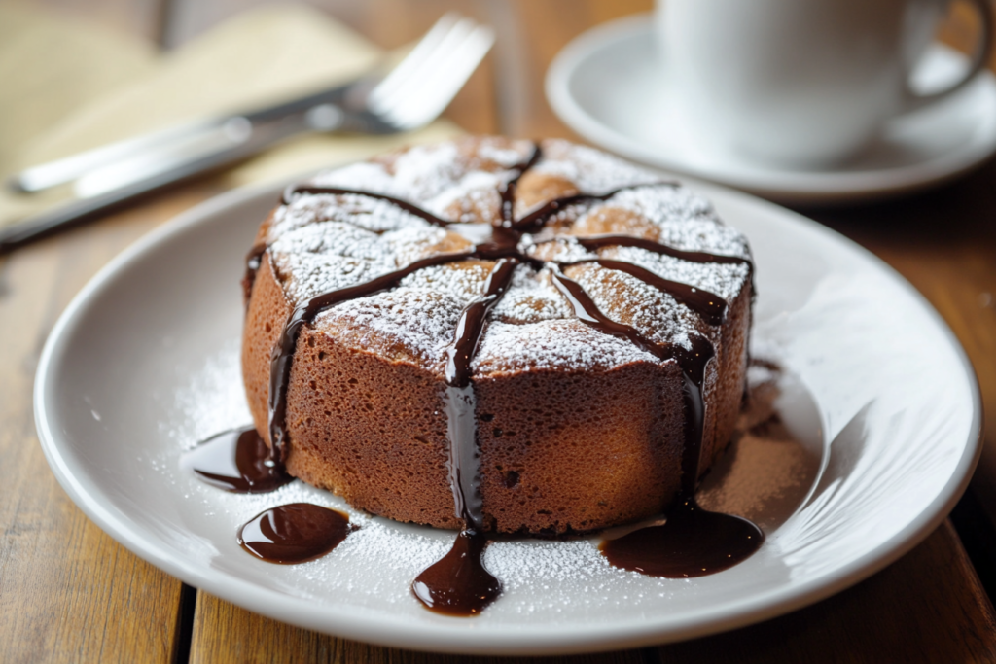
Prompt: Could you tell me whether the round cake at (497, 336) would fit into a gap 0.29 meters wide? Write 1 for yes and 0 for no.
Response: 1

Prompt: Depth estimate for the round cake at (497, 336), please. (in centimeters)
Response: 31 centimeters

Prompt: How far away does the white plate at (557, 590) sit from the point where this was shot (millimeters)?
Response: 297 millimeters

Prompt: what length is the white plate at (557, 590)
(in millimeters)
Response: 219 millimeters

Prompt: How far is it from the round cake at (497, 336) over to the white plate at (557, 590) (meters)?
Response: 0.06 meters

